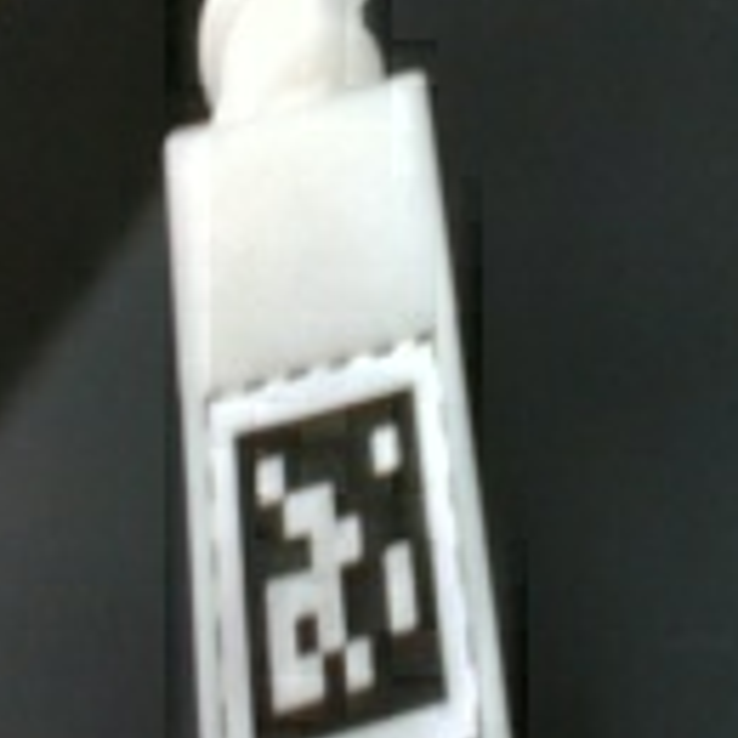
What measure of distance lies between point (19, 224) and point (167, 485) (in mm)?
33

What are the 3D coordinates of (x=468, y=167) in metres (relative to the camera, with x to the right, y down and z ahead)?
(0.015, -0.017, 0.136)

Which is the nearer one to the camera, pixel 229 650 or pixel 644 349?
pixel 229 650

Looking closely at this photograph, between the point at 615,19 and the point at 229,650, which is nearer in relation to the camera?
the point at 229,650

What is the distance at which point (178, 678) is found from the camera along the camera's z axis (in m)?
0.120

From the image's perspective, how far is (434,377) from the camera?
95 mm

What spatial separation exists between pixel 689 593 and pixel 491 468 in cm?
2.8

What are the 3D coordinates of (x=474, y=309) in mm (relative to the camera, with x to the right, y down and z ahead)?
(15, -5, 131)

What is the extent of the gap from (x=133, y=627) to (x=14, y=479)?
21mm

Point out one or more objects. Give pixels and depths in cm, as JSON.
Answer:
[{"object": "leg", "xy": [326, 451], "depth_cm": 9.4}]

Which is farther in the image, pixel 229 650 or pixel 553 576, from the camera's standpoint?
pixel 553 576

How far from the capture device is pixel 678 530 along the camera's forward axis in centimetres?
12.2

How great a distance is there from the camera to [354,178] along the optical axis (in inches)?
3.99

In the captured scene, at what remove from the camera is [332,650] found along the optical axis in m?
0.089

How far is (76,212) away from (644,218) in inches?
3.35

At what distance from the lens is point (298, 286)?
9.9cm

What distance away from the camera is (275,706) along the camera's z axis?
3.47 inches

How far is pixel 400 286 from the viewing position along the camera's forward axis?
98 mm
